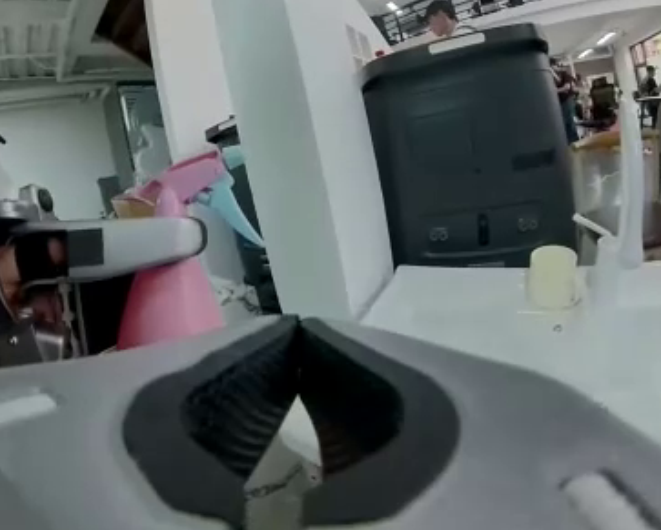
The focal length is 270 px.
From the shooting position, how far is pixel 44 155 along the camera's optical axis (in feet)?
6.554

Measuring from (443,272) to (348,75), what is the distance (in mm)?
510

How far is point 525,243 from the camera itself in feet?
2.176

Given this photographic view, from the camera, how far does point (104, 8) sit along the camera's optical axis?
1077 mm

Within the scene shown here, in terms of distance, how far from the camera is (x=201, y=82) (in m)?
1.067

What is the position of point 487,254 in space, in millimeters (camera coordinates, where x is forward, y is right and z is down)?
(708, 415, -13)

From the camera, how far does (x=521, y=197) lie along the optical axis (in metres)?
0.620

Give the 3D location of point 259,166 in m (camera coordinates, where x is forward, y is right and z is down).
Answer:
(0.540, -0.149, -0.204)

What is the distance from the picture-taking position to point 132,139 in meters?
1.509

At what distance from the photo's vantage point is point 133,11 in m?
1.207

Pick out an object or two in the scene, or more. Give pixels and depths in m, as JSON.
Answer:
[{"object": "bottle", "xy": [168, 279], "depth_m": 0.142}]

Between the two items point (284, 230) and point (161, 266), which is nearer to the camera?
point (161, 266)

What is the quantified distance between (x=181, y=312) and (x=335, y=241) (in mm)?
412

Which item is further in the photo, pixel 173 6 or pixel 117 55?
pixel 117 55

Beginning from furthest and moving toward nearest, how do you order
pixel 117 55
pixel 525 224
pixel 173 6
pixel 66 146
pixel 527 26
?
pixel 66 146 → pixel 117 55 → pixel 173 6 → pixel 525 224 → pixel 527 26

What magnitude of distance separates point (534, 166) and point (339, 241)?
20.50 inches

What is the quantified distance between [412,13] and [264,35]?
17.722ft

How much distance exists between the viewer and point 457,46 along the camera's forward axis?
45.7 cm
